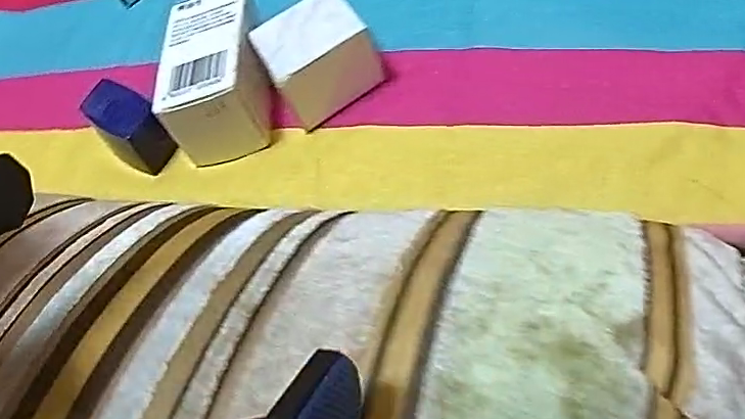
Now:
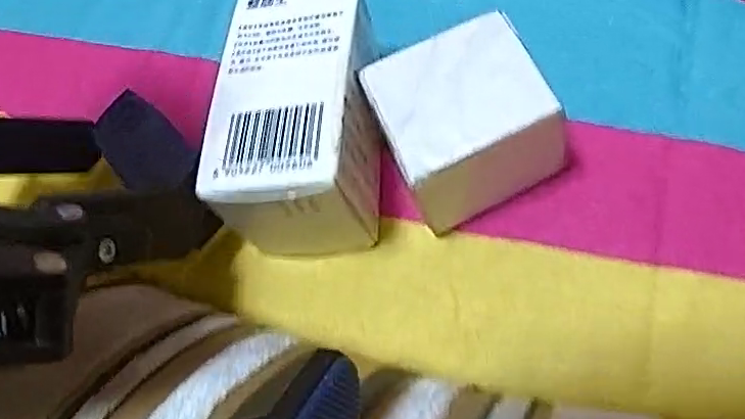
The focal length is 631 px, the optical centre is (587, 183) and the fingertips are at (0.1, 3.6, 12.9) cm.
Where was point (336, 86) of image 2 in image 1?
[234, 38]
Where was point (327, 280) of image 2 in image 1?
[237, 172]
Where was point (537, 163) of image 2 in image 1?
[367, 77]
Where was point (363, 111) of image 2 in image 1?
[252, 56]
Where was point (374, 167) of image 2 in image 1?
[264, 96]
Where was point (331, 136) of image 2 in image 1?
[232, 64]
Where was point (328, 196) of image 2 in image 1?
[232, 99]
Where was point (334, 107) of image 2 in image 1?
[233, 49]
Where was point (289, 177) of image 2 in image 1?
[208, 89]
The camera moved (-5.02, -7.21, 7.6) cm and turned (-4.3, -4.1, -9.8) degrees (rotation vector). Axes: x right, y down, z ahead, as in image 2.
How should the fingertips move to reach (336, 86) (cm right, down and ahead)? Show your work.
Match in image 1: (234, 38)
Lens distortion: too large to triangulate
Depth by eye ~ 14.7 cm
Right of the camera ~ -6.2 cm
Down from the camera ~ -2.4 cm
From the fingertips = (right, down, depth) - fingertips = (-6.2, -2.4, 14.7) - (0.1, 3.6, 12.9) = (-6.3, -6.0, 1.8) cm
Between the fingers? no
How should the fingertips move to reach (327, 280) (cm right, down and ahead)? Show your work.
Match in image 1: (237, 172)
Lens distortion: too large to triangulate
Depth by eye ~ 16.5 cm
Right of the camera ~ -7.3 cm
Down from the camera ~ 2.7 cm
From the fingertips = (right, down, depth) - fingertips = (-7.3, 2.7, 16.5) - (0.1, 3.6, 12.9) = (-7.4, -0.9, 3.6) cm
Between the fingers? no
